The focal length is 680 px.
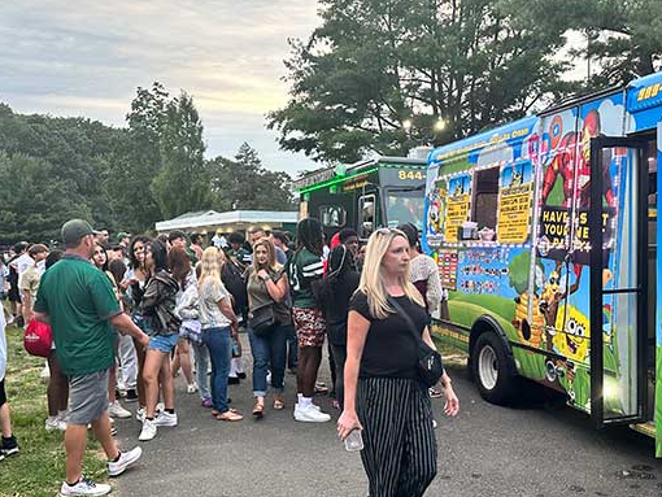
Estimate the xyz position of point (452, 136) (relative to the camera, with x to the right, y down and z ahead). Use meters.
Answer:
(4.13, -3.78, 23.24)

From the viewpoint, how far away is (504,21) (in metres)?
22.4

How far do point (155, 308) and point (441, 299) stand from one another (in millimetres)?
3157

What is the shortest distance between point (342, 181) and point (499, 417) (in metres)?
6.69

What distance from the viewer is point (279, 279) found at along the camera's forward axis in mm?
7024

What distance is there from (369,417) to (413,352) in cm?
43

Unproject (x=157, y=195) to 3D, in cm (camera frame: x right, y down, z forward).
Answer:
(-1078, -328, 4253)

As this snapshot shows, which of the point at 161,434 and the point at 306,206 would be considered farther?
the point at 306,206

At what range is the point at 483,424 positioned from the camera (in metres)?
6.52

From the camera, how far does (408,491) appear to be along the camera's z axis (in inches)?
145

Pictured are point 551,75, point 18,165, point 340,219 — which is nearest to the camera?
point 340,219

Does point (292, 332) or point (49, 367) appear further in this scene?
point (292, 332)

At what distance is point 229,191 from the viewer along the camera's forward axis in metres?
77.5

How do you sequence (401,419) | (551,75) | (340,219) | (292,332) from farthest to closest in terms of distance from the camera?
(551,75)
(340,219)
(292,332)
(401,419)

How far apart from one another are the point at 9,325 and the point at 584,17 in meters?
14.6

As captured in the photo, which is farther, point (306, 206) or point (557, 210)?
point (306, 206)

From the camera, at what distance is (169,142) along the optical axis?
43.2 meters

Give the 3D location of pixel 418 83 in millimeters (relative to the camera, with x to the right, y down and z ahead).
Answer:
(3072, -5752, 24029)

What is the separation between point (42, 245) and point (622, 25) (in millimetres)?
13133

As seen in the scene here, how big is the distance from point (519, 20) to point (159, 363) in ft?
47.4

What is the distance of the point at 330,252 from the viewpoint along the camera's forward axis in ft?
21.2

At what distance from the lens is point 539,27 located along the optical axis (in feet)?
55.0

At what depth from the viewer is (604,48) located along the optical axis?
17.2 m
